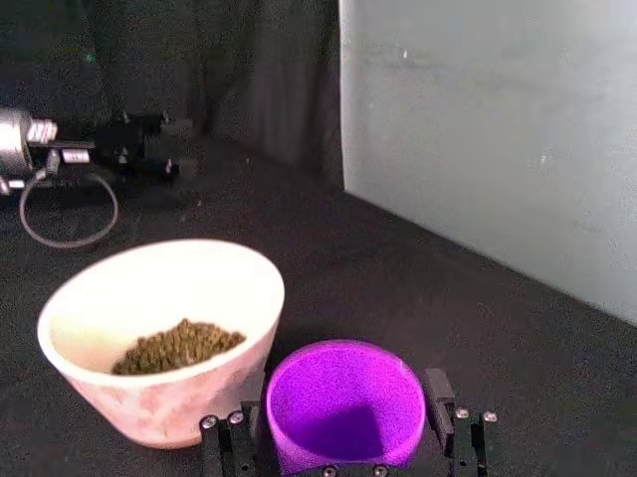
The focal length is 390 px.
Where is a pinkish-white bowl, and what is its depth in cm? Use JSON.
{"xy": [135, 293], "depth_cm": 27.3}
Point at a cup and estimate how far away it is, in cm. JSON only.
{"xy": [345, 401], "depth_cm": 16.3}
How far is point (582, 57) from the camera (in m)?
0.558
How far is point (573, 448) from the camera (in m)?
0.240
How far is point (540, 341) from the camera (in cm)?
31.7
